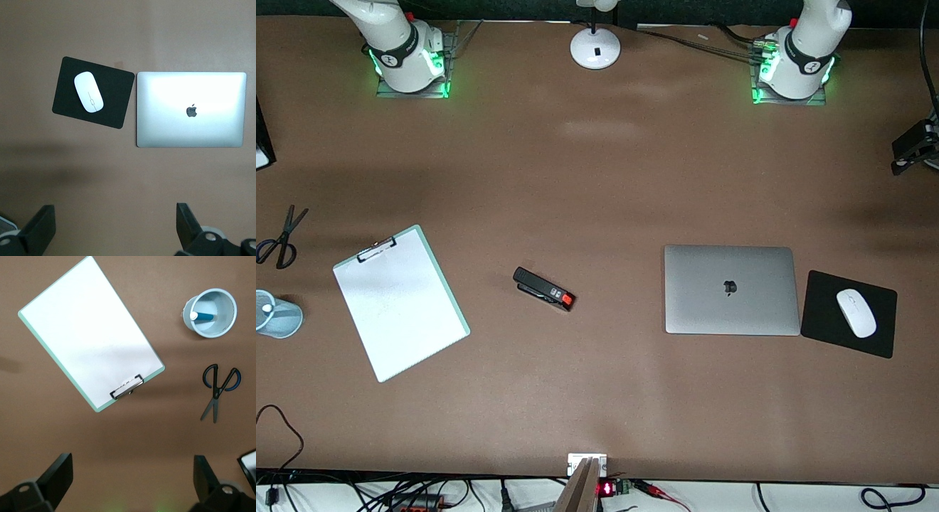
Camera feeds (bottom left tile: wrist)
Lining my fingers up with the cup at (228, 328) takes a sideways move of 16.7 cm right.
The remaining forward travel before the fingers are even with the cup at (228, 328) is 25.1 cm.
